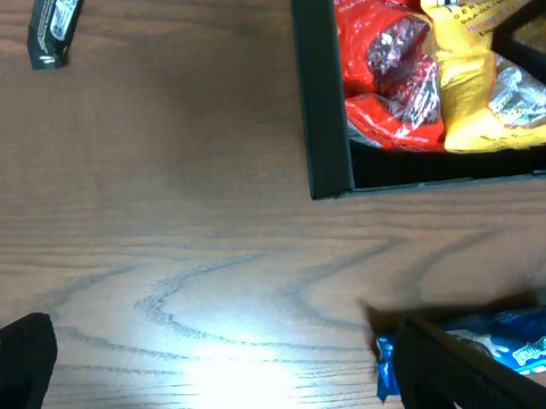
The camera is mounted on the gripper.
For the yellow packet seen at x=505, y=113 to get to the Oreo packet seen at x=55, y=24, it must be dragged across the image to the left.
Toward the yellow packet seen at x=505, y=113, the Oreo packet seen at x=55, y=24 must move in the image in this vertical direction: down.
